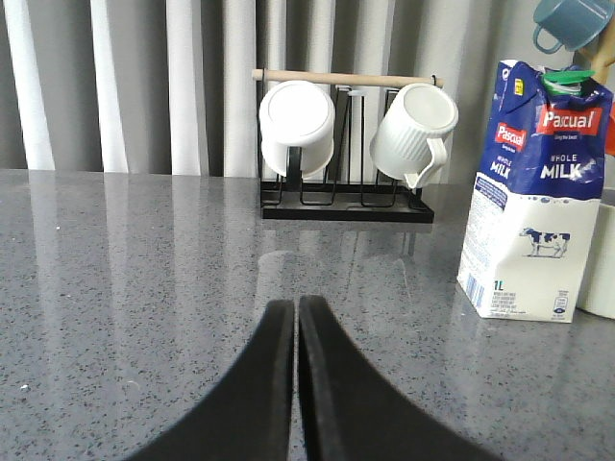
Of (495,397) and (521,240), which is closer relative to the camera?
(495,397)

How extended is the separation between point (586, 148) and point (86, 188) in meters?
0.607

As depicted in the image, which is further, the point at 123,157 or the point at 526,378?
the point at 123,157

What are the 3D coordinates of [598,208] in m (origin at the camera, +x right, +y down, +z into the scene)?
(0.218, 0.000, 0.357)

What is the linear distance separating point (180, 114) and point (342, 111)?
256 millimetres

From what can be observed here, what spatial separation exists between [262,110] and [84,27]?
0.386 m

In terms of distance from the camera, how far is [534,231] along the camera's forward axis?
1.187 ft

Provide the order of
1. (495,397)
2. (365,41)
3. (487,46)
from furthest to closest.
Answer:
(487,46), (365,41), (495,397)

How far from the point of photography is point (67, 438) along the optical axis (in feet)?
0.829

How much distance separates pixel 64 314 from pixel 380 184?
0.470m

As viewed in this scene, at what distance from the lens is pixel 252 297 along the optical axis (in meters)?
0.404

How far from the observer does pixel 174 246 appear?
0.497 m

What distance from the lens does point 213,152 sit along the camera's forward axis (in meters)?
0.778

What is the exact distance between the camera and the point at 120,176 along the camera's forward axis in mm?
740

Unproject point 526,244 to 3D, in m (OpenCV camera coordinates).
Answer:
(0.169, 0.027, 0.367)

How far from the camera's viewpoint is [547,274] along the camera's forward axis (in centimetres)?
37.6

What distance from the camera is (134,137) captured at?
0.748 metres

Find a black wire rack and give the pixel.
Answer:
[344,206]
